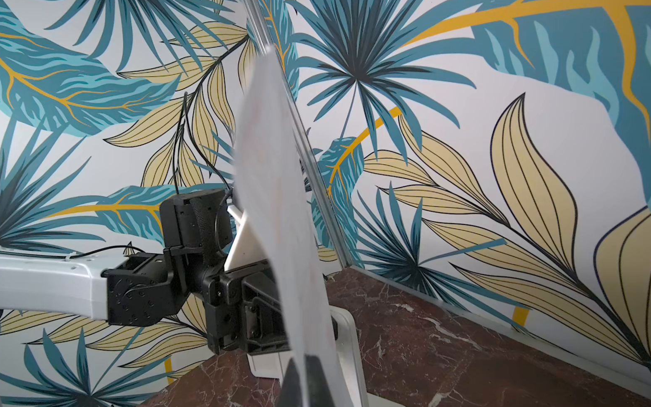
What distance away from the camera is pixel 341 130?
27.87 inches

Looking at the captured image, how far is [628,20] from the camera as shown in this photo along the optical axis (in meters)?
0.28

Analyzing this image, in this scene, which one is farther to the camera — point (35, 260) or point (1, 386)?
point (1, 386)

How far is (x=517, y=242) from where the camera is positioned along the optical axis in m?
0.45

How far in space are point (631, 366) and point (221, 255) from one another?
1.718 ft

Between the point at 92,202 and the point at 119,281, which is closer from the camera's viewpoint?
the point at 119,281

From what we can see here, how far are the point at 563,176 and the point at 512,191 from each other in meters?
0.06

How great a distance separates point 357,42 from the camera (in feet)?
1.83

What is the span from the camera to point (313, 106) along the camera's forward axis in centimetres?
76.9

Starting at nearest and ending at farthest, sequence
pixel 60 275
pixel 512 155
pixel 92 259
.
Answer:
pixel 60 275 → pixel 92 259 → pixel 512 155

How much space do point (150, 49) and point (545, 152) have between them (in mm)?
825

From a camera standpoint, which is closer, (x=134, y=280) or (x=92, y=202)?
(x=134, y=280)

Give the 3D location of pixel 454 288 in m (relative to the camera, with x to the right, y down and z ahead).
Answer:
(0.257, 0.160, 0.589)

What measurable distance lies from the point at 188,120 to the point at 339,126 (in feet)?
1.30

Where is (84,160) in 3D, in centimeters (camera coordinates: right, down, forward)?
(-56.7, -9.5, 61.8)

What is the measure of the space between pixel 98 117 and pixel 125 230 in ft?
0.85

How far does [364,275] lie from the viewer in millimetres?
805

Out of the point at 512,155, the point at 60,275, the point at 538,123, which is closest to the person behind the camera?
the point at 60,275

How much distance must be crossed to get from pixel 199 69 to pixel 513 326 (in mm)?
875

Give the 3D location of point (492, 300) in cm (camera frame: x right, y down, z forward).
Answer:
(29.4, 16.0, 52.2)

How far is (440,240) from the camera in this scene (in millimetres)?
573

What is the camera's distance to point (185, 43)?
0.71 metres

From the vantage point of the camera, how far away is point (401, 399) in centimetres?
43.6
